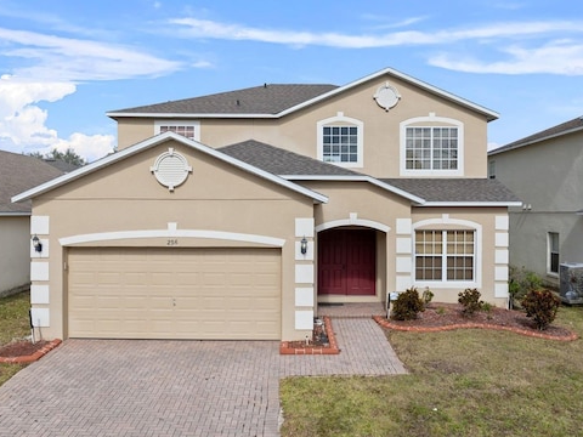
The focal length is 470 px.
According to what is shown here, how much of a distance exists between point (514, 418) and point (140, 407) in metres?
6.00

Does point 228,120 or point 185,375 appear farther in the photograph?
point 228,120

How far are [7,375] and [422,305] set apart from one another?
32.2 ft

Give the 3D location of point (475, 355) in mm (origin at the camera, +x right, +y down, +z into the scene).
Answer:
(3998, 2966, 10135)

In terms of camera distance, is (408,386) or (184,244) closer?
(408,386)

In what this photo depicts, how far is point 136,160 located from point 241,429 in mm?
6640

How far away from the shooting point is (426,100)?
1622 cm

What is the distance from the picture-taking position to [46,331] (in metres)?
11.0

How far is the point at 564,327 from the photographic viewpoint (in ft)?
41.6

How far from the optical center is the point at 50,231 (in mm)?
10957

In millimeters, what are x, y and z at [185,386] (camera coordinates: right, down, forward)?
(-1944, 3076, 8558)

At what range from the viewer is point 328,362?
9.76m

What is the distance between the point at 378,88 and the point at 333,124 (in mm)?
1988

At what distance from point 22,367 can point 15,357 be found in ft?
1.70

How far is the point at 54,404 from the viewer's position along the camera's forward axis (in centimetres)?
787

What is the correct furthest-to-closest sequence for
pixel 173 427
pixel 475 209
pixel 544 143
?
pixel 544 143, pixel 475 209, pixel 173 427

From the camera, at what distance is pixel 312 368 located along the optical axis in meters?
9.42

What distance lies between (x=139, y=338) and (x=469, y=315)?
874cm

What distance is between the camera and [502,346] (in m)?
10.7

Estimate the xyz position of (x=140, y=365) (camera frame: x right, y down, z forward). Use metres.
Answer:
(-3.10, 3.02, 9.58)

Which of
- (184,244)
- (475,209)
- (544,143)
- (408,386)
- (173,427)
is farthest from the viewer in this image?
(544,143)

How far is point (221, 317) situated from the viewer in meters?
11.1

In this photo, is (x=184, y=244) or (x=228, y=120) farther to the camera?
(x=228, y=120)
